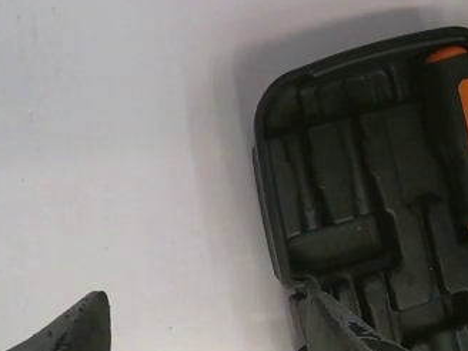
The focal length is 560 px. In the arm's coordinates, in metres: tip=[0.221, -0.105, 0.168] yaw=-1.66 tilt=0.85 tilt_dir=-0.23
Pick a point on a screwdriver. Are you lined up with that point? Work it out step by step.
Screwdriver: pixel (460, 129)
Going straight down, the gripper lands at: (168, 261)
Offset right in the picture ≈ 0.153 m
Offset up in the picture ≈ 0.070 m
Picture right, in the arm's axes = (cos(yaw), sin(yaw)) = (cos(-1.66), sin(-1.66)) = (-0.089, -0.996)
Picture up, in the arm's axes = (-sin(yaw), cos(yaw)) = (0.996, -0.089)
Move = offset right · picture right + offset up · picture up = 0.153 · (-0.089, -0.996) + 0.070 · (0.996, -0.089) = (0.056, -0.159) m
Goal = tip + move = (0.221, -0.105) + (0.056, -0.159) = (0.277, -0.264) m
Distance to move = √(0.056² + (-0.159)²) = 0.169 m
Lined up (within 0.02 m)? 0.169 ≥ 0.02, so no
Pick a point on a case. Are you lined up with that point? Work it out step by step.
Case: pixel (358, 199)
Going straight down, the gripper lands at: (168, 261)
Offset right in the picture ≈ 0.100 m
Offset up in the picture ≈ 0.033 m
Picture right, in the arm's axes = (cos(yaw), sin(yaw)) = (cos(-1.66), sin(-1.66)) = (-0.089, -0.996)
Picture up, in the arm's axes = (-sin(yaw), cos(yaw)) = (0.996, -0.089)
Move = offset right · picture right + offset up · picture up = 0.100 · (-0.089, -0.996) + 0.033 · (0.996, -0.089) = (0.024, -0.103) m
Goal = tip + move = (0.221, -0.105) + (0.024, -0.103) = (0.245, -0.208) m
Distance to move = √(0.024² + (-0.103)²) = 0.106 m
Lined up (within 0.02 m)? 0.106 ≥ 0.02, so no
